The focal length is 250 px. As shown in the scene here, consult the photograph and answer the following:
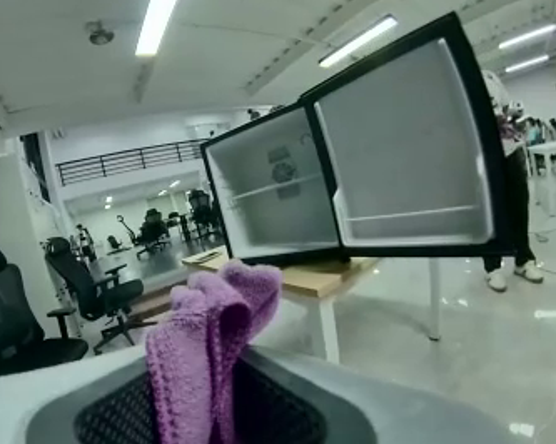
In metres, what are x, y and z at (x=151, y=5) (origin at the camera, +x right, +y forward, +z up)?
(-0.738, 1.213, 1.453)

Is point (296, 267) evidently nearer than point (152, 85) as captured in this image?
Yes

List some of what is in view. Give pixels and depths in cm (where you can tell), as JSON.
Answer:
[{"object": "purple cloth", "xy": [194, 424]}, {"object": "small black fridge", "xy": [366, 184], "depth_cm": 58.6}]

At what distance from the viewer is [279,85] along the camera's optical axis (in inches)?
150.19

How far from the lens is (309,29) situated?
107.66 inches

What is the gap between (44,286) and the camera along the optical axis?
125.2 centimetres

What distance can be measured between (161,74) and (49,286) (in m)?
2.66

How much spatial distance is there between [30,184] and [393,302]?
9.537 feet

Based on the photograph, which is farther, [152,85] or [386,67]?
[152,85]

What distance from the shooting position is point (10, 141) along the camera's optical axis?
1992mm

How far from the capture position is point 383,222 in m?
0.58

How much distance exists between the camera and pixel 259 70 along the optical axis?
3446 mm

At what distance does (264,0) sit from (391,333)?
2.91 m

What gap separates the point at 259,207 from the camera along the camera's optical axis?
1.00 metres

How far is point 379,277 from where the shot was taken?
2.19 m

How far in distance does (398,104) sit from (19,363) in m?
1.84

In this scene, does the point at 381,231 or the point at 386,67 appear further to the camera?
the point at 381,231

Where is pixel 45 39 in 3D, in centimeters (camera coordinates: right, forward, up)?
(-178.4, 121.7, 156.2)
